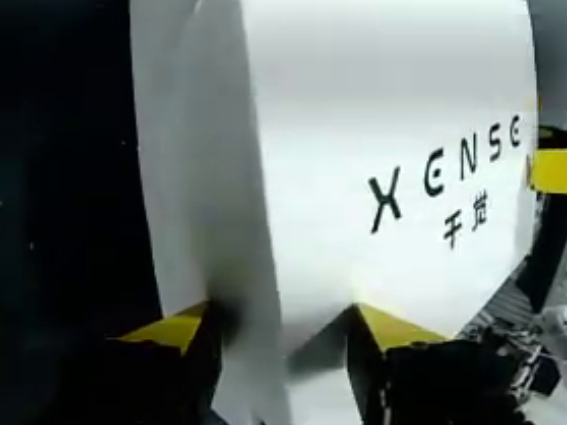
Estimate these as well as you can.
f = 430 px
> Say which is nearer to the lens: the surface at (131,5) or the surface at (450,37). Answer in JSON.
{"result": "surface at (131,5)"}
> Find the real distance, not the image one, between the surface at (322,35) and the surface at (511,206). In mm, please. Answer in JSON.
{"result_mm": 147}
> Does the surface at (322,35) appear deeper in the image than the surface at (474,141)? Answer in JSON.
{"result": false}
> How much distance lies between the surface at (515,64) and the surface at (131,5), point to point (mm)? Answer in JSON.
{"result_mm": 159}
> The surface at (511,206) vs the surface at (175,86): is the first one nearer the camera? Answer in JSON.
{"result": false}
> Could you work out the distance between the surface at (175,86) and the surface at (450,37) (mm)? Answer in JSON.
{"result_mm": 87}
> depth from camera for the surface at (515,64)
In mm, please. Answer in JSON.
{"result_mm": 163}
